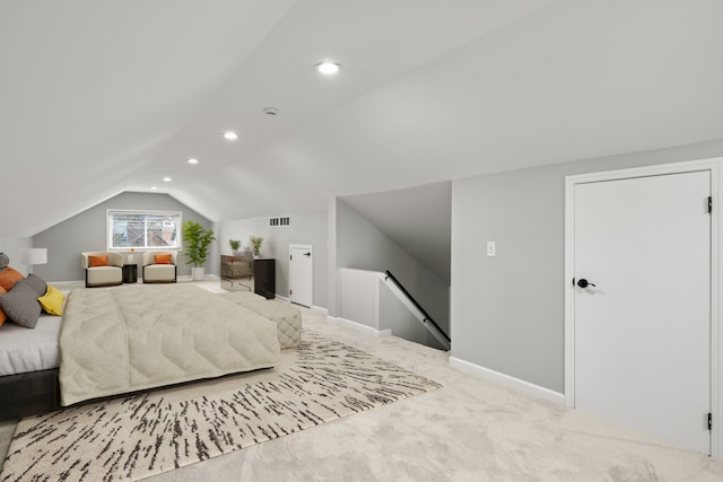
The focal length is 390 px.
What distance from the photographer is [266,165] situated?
5480 mm

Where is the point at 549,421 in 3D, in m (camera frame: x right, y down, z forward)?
(1.27, 1.22, 2.62)

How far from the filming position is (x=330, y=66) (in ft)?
8.18

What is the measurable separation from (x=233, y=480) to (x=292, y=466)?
300mm

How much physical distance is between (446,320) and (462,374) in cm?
285

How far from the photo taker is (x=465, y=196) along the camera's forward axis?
3.62m

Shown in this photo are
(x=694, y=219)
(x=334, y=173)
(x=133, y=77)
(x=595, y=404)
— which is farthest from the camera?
(x=334, y=173)

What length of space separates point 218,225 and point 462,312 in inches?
331

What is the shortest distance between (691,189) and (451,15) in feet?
5.81

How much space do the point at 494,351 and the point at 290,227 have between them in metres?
4.62

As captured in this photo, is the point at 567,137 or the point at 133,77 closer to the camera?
the point at 133,77

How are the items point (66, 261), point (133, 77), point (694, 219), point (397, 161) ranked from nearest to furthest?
point (133, 77), point (694, 219), point (397, 161), point (66, 261)

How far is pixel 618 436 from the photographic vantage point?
96.5 inches

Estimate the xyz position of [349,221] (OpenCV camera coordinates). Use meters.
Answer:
(-0.17, -0.28, 5.58)

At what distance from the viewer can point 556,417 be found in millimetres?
2695

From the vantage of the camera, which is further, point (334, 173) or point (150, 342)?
point (334, 173)

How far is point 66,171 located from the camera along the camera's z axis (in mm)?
3201

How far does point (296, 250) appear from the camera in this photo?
22.7ft

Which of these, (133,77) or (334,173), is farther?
(334,173)

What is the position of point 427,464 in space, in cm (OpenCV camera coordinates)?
(36, 122, 211)

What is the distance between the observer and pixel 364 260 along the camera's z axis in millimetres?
5750

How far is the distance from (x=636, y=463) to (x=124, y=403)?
11.0 ft

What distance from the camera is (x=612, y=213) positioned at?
2.65 meters
